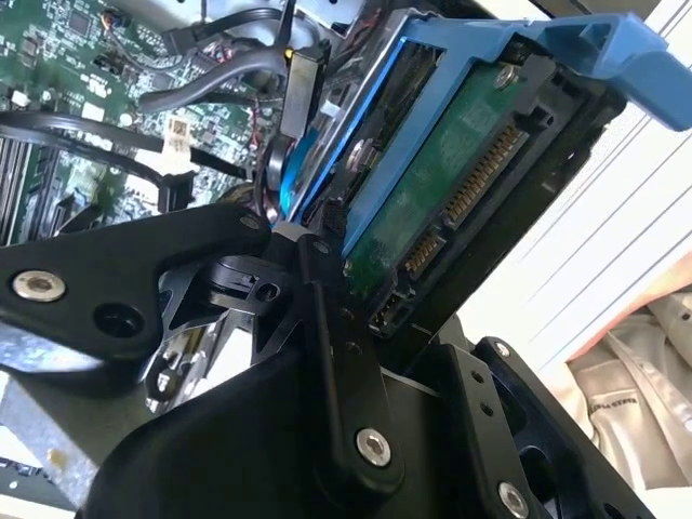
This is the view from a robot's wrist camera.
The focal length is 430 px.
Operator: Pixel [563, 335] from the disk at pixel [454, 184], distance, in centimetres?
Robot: Around 42.5 centimetres.
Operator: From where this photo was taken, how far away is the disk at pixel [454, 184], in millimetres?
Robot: Around 100 millimetres.
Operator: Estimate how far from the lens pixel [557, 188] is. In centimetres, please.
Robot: Around 8.9 centimetres.
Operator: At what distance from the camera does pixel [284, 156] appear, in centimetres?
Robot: Around 22.7 centimetres.
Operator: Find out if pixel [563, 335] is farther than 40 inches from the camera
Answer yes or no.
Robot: No.
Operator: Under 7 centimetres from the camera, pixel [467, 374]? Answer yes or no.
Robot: No.
